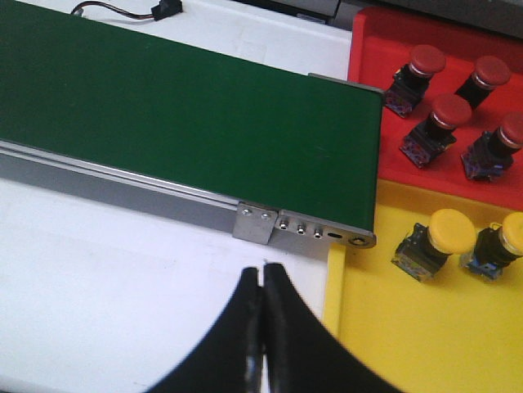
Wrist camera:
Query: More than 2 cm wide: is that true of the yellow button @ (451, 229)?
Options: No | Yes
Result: Yes
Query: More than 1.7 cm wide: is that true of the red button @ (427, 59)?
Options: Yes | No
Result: Yes
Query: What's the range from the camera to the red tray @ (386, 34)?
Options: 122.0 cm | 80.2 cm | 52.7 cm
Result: 52.7 cm
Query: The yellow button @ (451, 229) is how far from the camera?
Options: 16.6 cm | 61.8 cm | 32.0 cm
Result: 32.0 cm
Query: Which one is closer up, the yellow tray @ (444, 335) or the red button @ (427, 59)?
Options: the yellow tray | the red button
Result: the yellow tray
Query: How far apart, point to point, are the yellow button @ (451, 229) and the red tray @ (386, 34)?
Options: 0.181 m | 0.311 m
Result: 0.311 m
